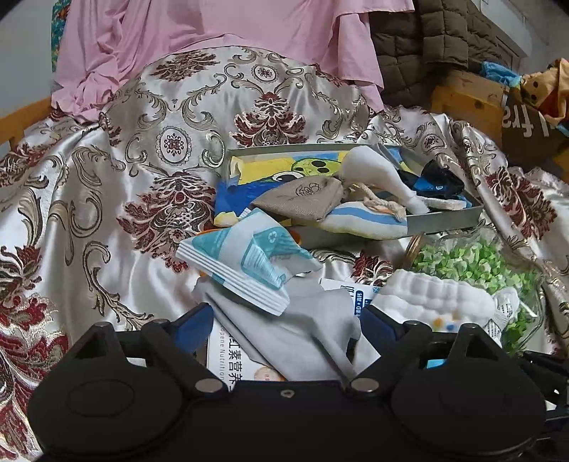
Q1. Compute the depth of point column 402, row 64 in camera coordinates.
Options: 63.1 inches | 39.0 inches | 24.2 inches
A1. 24.2 inches

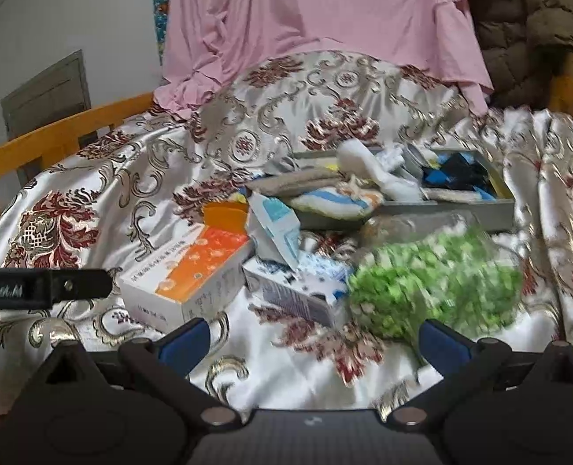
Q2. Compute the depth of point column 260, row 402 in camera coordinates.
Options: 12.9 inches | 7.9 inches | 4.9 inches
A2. 7.9 inches

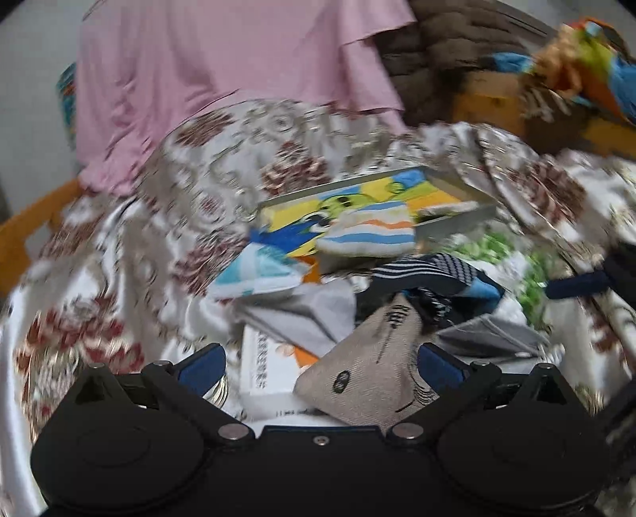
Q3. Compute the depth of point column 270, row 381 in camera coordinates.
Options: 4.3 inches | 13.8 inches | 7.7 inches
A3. 7.7 inches

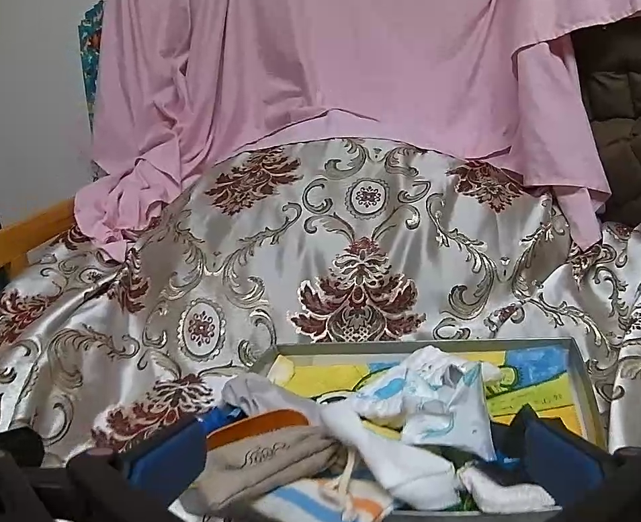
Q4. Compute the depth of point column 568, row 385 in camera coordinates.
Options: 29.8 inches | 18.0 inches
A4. 18.0 inches

